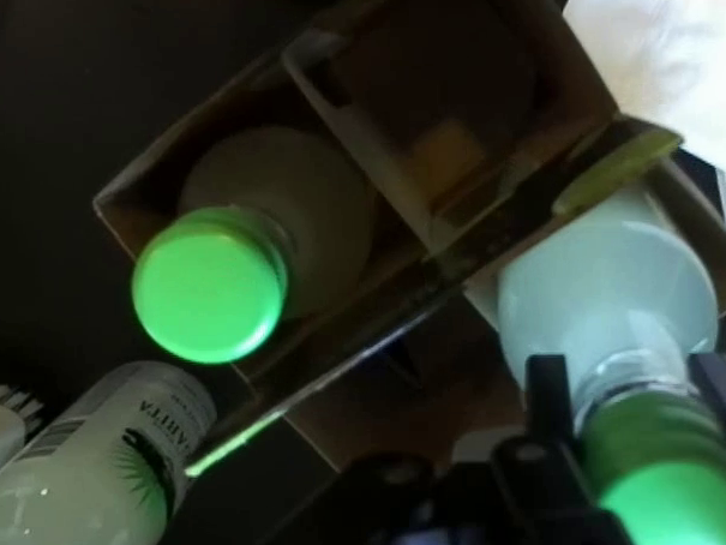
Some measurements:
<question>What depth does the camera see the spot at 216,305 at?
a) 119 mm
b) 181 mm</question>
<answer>b</answer>
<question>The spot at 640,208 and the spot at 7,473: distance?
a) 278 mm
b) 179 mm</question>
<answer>b</answer>
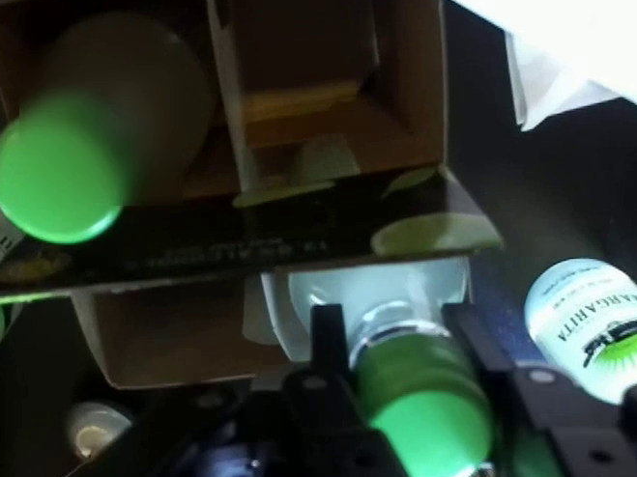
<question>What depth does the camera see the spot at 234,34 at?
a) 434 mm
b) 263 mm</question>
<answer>b</answer>
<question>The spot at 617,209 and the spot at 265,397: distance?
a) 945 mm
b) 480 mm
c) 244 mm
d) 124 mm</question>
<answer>c</answer>
